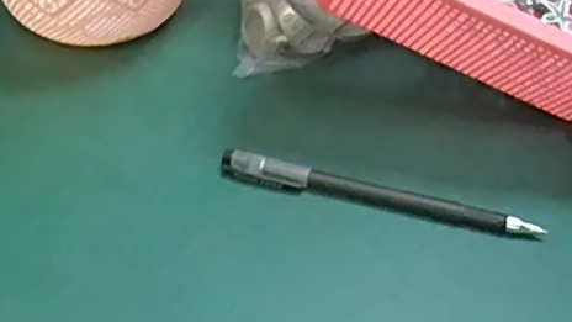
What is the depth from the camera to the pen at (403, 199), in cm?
35.3
